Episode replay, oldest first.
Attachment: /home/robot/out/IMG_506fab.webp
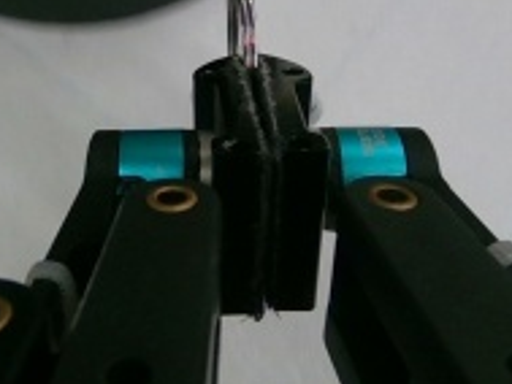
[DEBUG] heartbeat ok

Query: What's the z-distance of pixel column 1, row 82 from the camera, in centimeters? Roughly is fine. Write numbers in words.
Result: Seventeen centimetres.
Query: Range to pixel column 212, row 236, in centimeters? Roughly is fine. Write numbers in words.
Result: Seven centimetres.
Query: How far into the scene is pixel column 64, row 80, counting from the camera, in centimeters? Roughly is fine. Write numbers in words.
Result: Eighteen centimetres.
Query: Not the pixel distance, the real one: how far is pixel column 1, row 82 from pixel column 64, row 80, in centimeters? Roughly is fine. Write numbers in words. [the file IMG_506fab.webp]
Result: Two centimetres.
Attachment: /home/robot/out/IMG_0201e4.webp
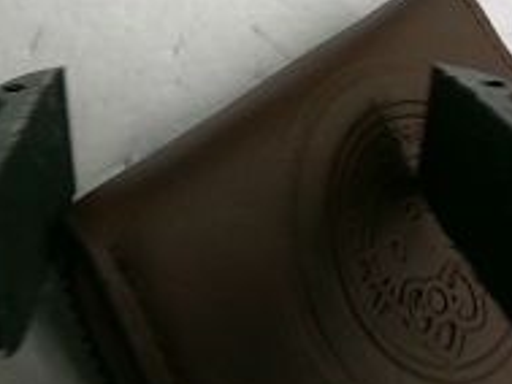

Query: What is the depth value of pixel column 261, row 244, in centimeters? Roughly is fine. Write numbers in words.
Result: Nine centimetres.
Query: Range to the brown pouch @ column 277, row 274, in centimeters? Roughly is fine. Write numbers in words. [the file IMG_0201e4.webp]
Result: Nine centimetres.
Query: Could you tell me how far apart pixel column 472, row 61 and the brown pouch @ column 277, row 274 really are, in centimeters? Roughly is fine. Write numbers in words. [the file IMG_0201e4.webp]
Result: Eight centimetres.
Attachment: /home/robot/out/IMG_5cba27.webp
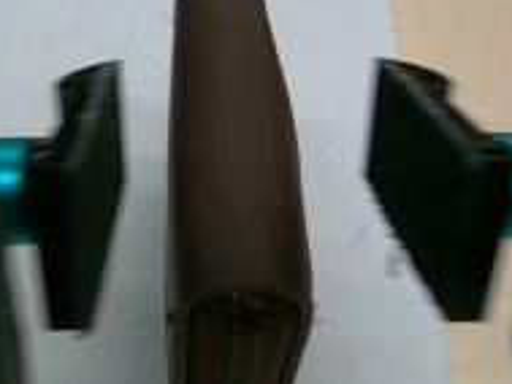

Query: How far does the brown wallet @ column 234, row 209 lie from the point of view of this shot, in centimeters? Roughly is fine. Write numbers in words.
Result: Eleven centimetres.
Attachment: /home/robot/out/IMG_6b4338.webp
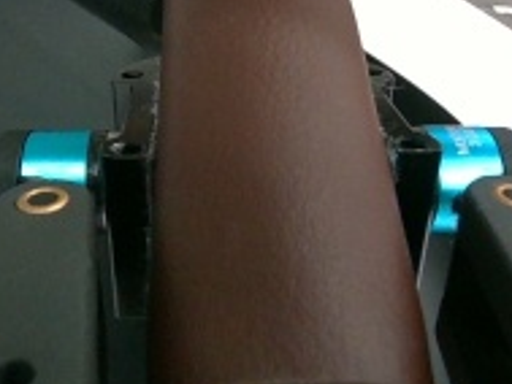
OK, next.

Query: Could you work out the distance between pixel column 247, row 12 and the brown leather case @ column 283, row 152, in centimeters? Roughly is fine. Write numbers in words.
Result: Three centimetres.
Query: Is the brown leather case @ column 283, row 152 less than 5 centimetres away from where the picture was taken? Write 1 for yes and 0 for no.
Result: 0
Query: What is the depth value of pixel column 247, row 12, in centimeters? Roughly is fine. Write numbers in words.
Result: Nine centimetres.
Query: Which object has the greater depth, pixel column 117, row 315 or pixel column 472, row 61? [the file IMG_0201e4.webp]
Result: Pixel column 472, row 61.
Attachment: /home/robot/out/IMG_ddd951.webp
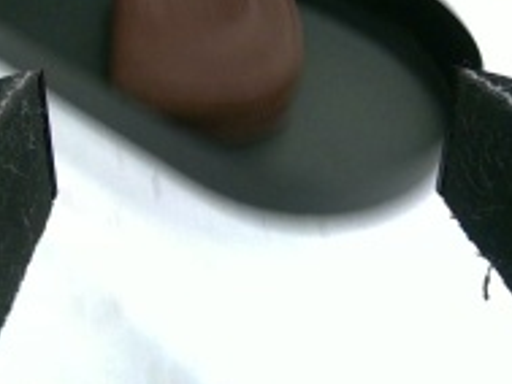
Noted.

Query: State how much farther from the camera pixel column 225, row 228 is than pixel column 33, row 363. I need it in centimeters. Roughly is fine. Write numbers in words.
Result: Four centimetres.
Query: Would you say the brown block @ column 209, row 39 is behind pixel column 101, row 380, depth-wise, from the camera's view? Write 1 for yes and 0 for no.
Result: 1
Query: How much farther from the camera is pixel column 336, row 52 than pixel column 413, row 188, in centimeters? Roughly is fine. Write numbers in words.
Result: Six centimetres.
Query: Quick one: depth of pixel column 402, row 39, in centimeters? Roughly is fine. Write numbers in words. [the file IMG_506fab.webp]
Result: Twenty-one centimetres.
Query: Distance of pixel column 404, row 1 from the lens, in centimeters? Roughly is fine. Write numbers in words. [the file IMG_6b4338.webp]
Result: Twenty-six centimetres.
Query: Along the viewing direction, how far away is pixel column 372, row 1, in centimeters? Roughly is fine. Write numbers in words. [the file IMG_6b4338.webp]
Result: Twenty-five centimetres.
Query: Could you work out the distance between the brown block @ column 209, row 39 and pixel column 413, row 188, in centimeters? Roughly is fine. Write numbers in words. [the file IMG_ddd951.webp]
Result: Ten centimetres.
